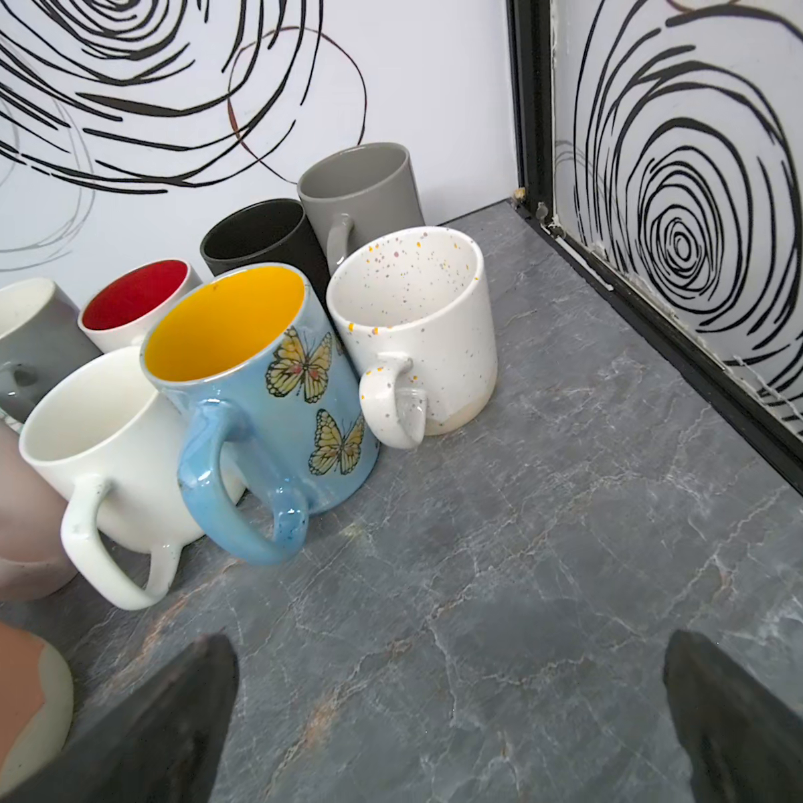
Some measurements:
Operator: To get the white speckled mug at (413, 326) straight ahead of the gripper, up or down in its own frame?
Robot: Up
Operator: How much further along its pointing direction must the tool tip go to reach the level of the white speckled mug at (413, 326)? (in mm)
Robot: 148 mm
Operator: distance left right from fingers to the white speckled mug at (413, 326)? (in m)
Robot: Left 0.020 m
